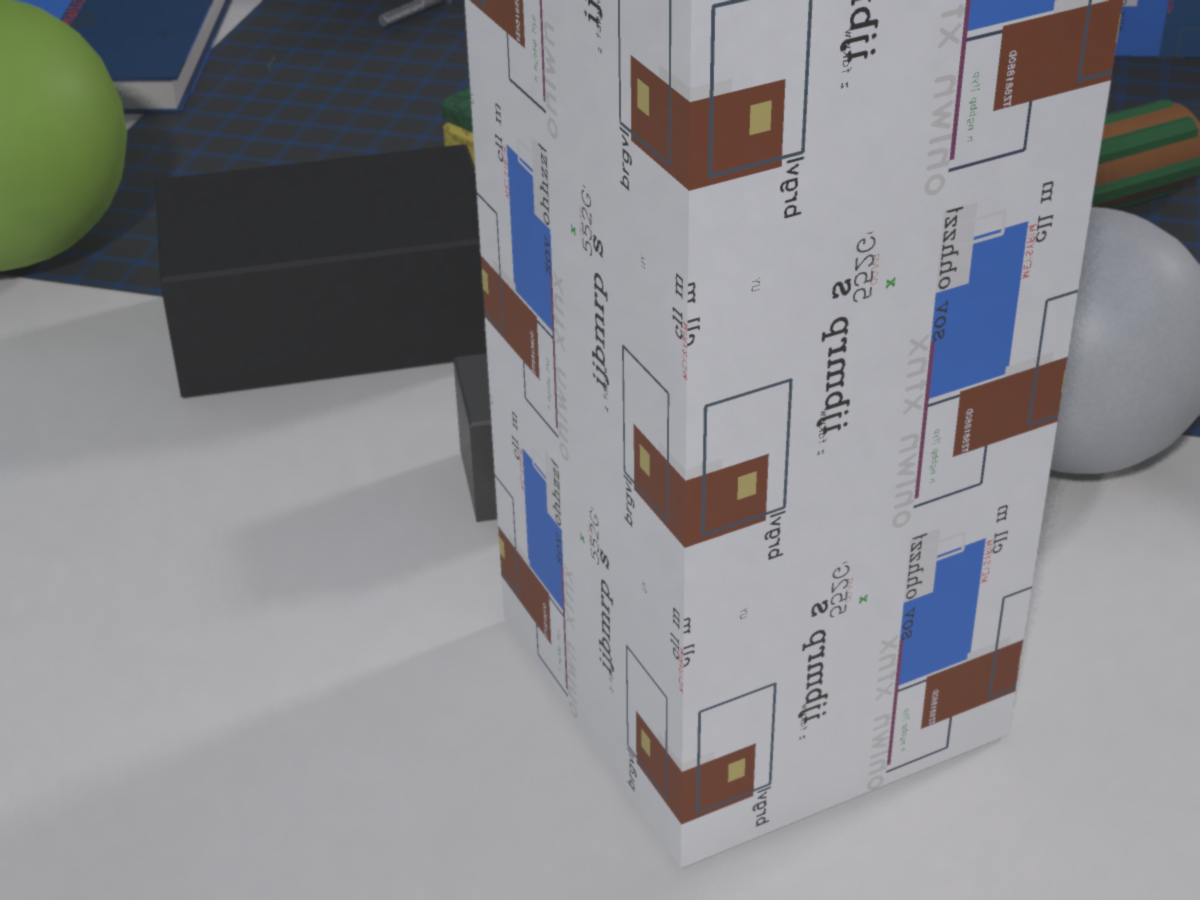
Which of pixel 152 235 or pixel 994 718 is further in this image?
pixel 152 235

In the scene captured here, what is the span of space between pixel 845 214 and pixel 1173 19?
35.9 centimetres

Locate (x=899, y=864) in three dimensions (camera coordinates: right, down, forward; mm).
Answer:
(51, 71, 321)

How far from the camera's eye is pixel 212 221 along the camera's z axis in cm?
44.0

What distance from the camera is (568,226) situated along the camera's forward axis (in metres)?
0.28

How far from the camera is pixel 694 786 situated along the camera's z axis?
310 mm

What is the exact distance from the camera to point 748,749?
1.022 ft

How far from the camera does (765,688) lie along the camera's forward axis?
0.30 m

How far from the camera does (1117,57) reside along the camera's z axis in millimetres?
581

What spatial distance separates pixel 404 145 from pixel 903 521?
28.3cm

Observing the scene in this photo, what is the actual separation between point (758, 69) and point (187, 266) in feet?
0.71

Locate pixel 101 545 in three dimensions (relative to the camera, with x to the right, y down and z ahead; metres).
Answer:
(-0.105, 0.020, 0.396)

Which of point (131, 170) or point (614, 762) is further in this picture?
point (131, 170)

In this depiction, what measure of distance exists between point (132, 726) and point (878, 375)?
0.530 ft

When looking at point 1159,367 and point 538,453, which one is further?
point 1159,367

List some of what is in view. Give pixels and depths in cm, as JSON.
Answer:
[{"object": "block", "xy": [321, 269], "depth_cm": 42.6}]

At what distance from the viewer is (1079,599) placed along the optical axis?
376 mm

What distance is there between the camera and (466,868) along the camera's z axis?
32.2cm
